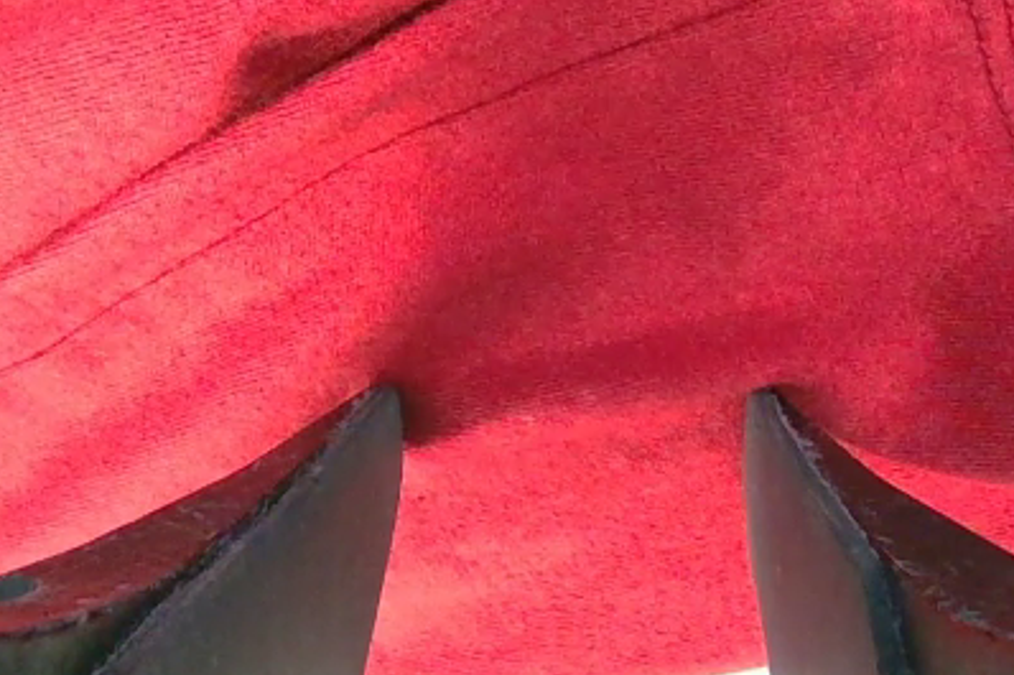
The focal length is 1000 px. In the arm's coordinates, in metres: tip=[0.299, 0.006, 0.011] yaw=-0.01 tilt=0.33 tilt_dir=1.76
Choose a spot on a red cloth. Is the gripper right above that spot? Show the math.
Red cloth: at (587, 64)
Spot straight below the gripper: (568, 414)
Offset right in the image: about 0.003 m
Offset up in the image: about 0.054 m
Image right, in the arm's axes = (cos(yaw), sin(yaw)) = (cos(-0.01), sin(-0.01)) = (1.000, -0.010)
Image up, in the arm's axes = (-sin(yaw), cos(yaw)) = (0.010, 1.000)
Move = offset right * image right + offset up * image up = 0.003 * (1.000, -0.010) + 0.054 * (0.010, 1.000) = (0.004, 0.054) m
Goal = tip + move = (0.299, 0.006) + (0.004, 0.054) = (0.303, 0.060) m
Distance to move = sqrt(0.004^2 + 0.054^2) = 0.054 m
Lined up (within 0.02 m)? 0.054 >= 0.02, so no
